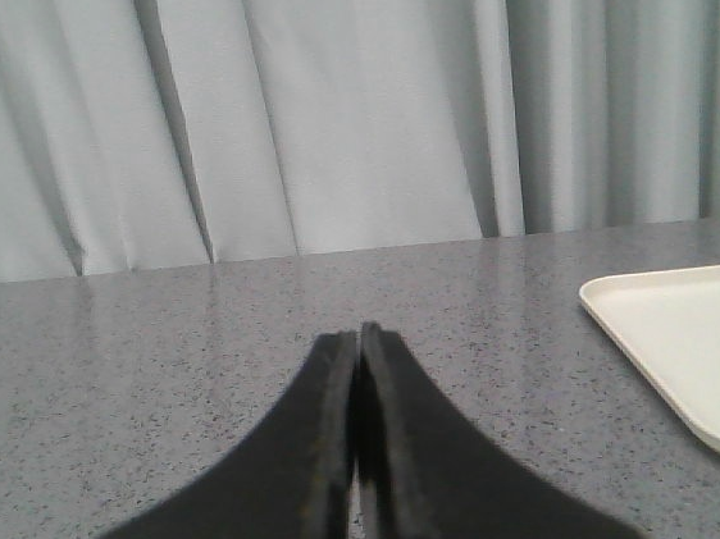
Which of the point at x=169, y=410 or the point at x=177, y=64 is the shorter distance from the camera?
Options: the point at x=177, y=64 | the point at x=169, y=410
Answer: the point at x=169, y=410
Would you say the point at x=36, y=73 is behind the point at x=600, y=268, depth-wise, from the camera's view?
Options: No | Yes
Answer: Yes
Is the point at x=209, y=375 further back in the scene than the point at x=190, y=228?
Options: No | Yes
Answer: No
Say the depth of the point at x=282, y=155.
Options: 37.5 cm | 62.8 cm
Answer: 62.8 cm
